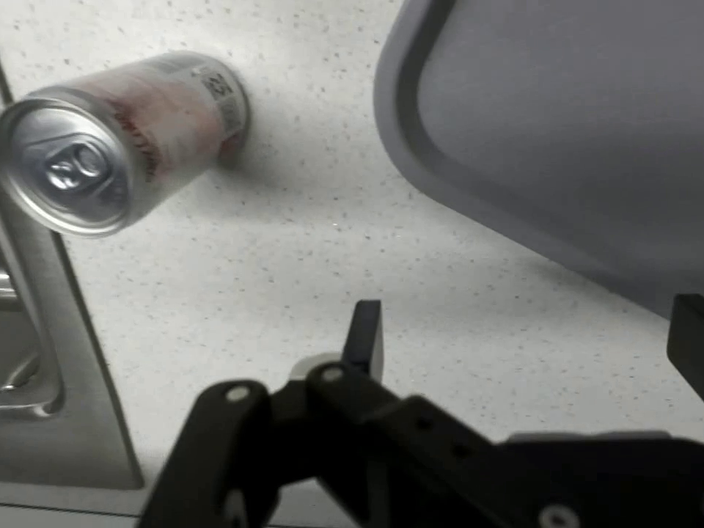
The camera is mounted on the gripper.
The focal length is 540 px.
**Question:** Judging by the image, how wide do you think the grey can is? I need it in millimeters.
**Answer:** 58

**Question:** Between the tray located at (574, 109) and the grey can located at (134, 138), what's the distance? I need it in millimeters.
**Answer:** 197

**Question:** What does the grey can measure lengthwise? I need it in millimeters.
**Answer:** 111

